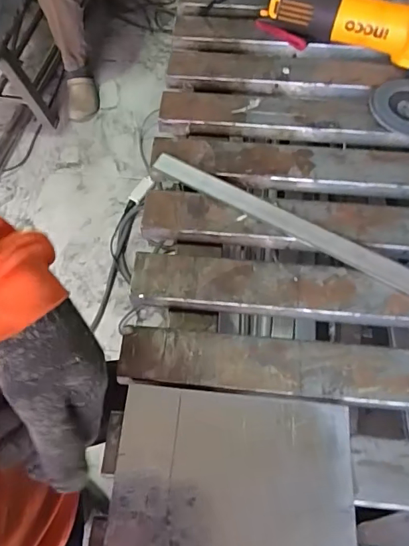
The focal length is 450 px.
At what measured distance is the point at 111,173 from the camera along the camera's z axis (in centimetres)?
158.2

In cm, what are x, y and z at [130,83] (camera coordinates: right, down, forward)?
(-30.1, -77.1, 174.0)

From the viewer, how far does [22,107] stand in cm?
165.7

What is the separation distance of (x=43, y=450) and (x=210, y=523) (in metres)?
0.141

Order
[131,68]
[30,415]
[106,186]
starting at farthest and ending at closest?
1. [131,68]
2. [106,186]
3. [30,415]

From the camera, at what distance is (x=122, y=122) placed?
166.4cm

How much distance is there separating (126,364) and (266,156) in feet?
0.895

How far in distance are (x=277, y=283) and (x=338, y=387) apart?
10.5 centimetres

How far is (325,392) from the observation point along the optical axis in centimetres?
40.1

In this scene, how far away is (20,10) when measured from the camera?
135.1 centimetres

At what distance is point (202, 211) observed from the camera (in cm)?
47.3

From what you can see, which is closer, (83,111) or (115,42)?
(83,111)

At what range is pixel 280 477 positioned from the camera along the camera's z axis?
373 mm

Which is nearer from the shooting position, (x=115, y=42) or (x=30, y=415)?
(x=30, y=415)

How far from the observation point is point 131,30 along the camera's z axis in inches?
76.23

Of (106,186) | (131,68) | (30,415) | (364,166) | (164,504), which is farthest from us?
(131,68)

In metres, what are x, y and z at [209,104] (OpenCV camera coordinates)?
(0.005, -0.211, 0.542)

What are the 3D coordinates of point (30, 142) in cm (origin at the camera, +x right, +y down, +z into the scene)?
(-67.3, -50.9, 166.9)

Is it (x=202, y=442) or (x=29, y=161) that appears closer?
(x=202, y=442)

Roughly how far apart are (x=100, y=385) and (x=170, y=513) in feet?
0.376

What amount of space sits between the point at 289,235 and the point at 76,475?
0.946ft

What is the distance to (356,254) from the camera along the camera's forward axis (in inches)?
17.85
